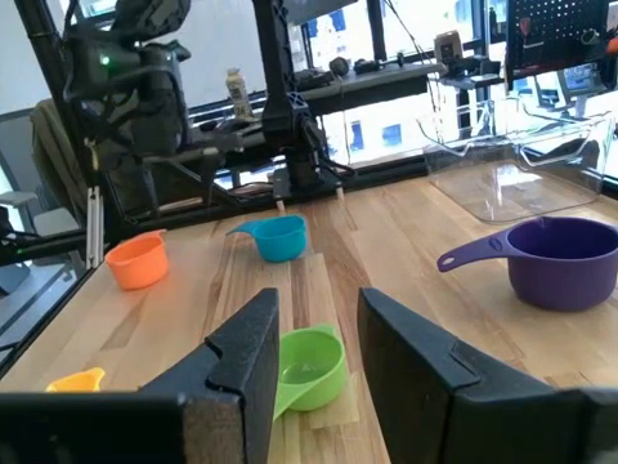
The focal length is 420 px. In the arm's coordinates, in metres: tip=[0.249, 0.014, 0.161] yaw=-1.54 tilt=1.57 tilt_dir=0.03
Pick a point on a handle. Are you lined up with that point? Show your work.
Handle: pixel (491, 246)
Going straight down, the gripper lands: below the image
Gap right in the image ~ 0.152 m
Gap up in the image ~ 0.245 m
Image right, in the arm's axes = (cos(yaw), sin(yaw)) = (cos(-1.54), sin(-1.54)) = (0.031, -1.000)
Image up, in the arm's axes = (-sin(yaw), cos(yaw)) = (1.000, 0.031)
Move = gap right * image right + gap up * image up = 0.152 * (0.031, -1.000) + 0.245 * (1.000, 0.031) = (0.250, -0.144) m
Goal = tip + move = (0.249, 0.014) + (0.250, -0.144) = (0.499, -0.130) m
Length of the move = sqrt(0.250**2 + (-0.144)**2) = 0.289 m
Lined up (within 0.02 m)? 0.289 >= 0.02, so no
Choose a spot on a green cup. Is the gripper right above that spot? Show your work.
Green cup: pixel (310, 352)
Going straight down, the gripper lands: below the image
Gap right in the image ~ -0.020 m
Gap up in the image ~ 0.195 m
Image right, in the arm's axes = (cos(yaw), sin(yaw)) = (cos(-1.54), sin(-1.54)) = (0.031, -1.000)
Image up, in the arm's axes = (-sin(yaw), cos(yaw)) = (1.000, 0.031)
Move = gap right * image right + gap up * image up = -0.020 * (0.031, -1.000) + 0.195 * (1.000, 0.031) = (0.194, 0.026) m
Goal = tip + move = (0.249, 0.014) + (0.194, 0.026) = (0.443, 0.040) m
Length of the move = sqrt(0.194**2 + 0.026**2) = 0.196 m
Lined up (within 0.02 m)? 0.196 >= 0.02, so no
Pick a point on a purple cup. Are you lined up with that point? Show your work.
Purple cup: pixel (551, 281)
Going straight down, the gripper lands: below the image
Gap right in the image ~ 0.185 m
Gap up in the image ~ 0.210 m
Image right, in the arm's axes = (cos(yaw), sin(yaw)) = (cos(-1.54), sin(-1.54)) = (0.031, -1.000)
Image up, in the arm's axes = (-sin(yaw), cos(yaw)) = (1.000, 0.031)
Move = gap right * image right + gap up * image up = 0.185 * (0.031, -1.000) + 0.210 * (1.000, 0.031) = (0.216, -0.178) m
Goal = tip + move = (0.249, 0.014) + (0.216, -0.178) = (0.465, -0.164) m
Length of the move = sqrt(0.216**2 + (-0.178)**2) = 0.280 m
Lined up (within 0.02 m)? 0.280 >= 0.02, so no
